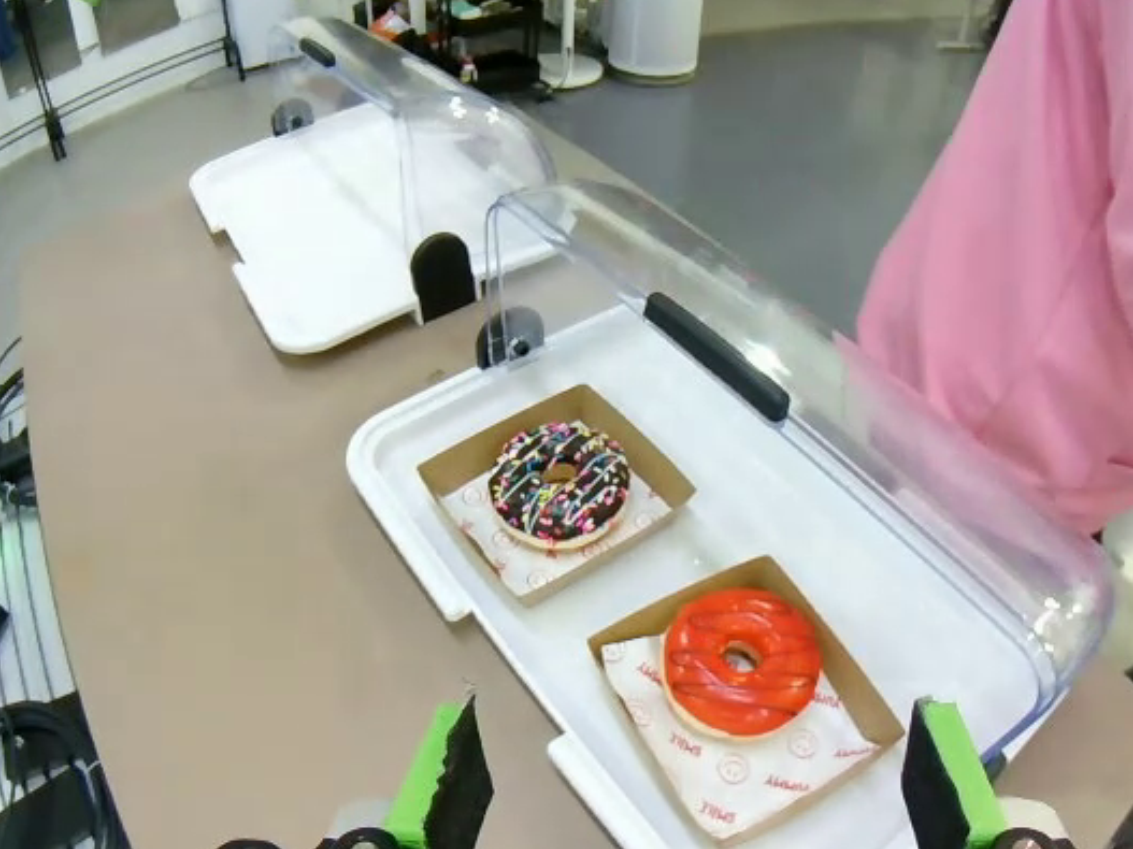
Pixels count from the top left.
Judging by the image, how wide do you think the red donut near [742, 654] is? 89 mm
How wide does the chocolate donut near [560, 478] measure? 92 mm
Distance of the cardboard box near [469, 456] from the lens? 524 mm
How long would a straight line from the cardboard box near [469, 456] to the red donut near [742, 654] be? 231 mm
